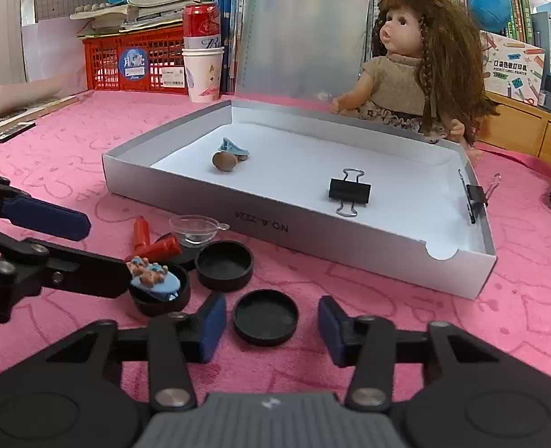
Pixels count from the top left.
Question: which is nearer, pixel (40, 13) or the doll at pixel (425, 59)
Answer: the doll at pixel (425, 59)

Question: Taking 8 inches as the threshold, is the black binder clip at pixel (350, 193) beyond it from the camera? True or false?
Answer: true

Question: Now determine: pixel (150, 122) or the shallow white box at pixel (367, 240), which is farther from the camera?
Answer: pixel (150, 122)

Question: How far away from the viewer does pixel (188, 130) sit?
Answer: 14.2 inches

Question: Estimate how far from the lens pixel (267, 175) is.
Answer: 12.1 inches

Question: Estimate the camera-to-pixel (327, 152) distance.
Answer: 14.3 inches

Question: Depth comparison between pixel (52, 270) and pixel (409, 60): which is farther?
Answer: pixel (409, 60)

